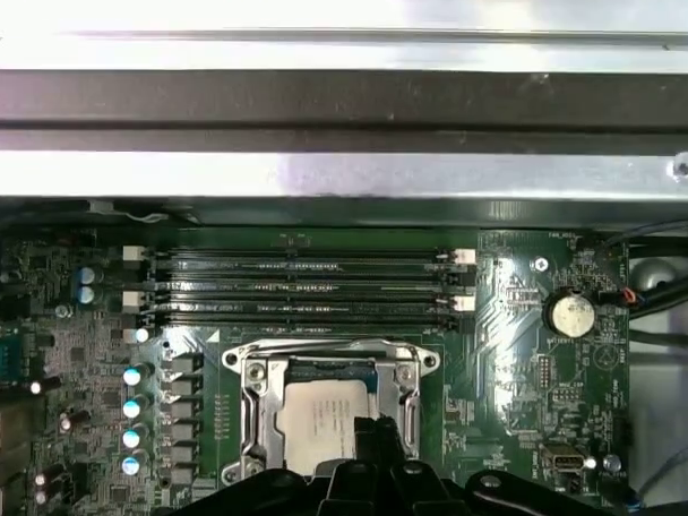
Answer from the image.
**Work out how far point 68,229 is from the camera's viewpoint.**
Depth: 21.1 cm.

**dist point 306,495 to point 326,230?**
Around 12.8 cm.

**Depth check: which is nearer the camera, point 326,230 or point 306,495?**
Point 306,495 is closer to the camera.

**Give the depth of point 46,271 relative to the camera.**
21.6 cm.

**Give the depth of point 542,478 relative to the camera.**
That's 21.0 cm.

